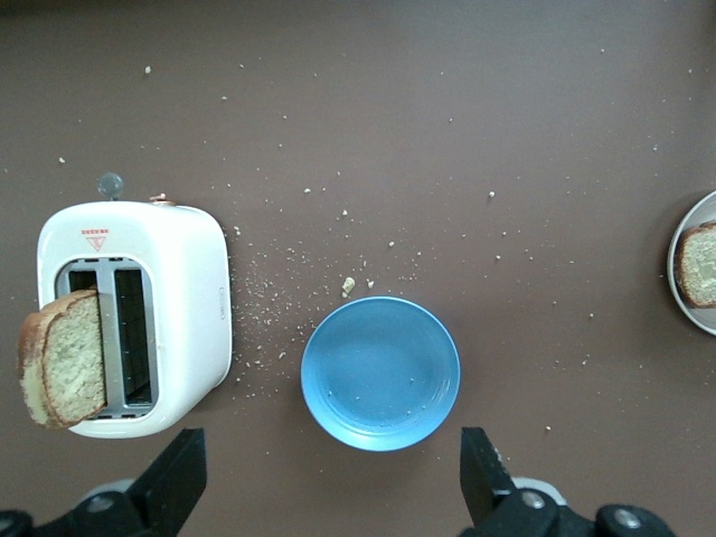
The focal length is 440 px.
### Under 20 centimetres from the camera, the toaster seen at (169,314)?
nope

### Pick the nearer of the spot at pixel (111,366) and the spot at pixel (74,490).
the spot at pixel (111,366)

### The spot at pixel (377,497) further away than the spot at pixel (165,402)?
yep

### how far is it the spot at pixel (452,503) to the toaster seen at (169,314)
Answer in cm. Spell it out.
forty-four centimetres

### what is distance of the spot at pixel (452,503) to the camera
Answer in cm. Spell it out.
fifty-eight centimetres

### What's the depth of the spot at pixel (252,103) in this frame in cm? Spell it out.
fifty-three centimetres

